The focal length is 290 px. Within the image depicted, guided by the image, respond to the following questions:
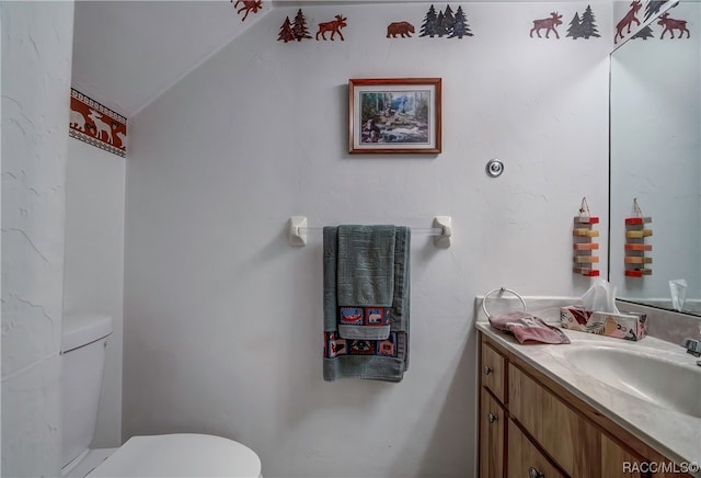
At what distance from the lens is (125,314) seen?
1317mm

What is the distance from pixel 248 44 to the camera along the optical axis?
1296mm

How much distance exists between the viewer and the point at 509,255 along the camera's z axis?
1269 millimetres

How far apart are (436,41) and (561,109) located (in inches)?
24.7

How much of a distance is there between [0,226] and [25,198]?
0.04 meters

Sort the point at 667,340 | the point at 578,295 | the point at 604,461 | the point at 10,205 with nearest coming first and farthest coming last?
the point at 10,205 → the point at 604,461 → the point at 667,340 → the point at 578,295

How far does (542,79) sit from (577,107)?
7.8 inches

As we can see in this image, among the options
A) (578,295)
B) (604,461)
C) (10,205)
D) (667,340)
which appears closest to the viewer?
(10,205)

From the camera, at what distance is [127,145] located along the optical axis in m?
1.32

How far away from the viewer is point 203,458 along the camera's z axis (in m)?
0.96

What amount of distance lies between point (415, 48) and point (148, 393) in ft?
6.47

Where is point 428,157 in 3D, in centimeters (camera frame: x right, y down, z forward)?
(35, -36, 127)

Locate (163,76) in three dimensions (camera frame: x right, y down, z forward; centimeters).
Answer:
(-82, -72, 126)

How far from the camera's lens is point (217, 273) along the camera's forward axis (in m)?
1.30

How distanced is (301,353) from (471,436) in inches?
32.6

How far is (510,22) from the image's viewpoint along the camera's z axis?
1264 mm

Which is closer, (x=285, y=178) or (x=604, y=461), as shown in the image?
(x=604, y=461)

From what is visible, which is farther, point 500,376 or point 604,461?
point 500,376

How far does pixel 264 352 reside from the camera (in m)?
1.29

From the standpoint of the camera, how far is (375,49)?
128 centimetres

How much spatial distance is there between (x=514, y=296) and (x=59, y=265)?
55.7 inches

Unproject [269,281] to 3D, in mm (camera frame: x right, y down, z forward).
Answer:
(-364, 191, 1293)
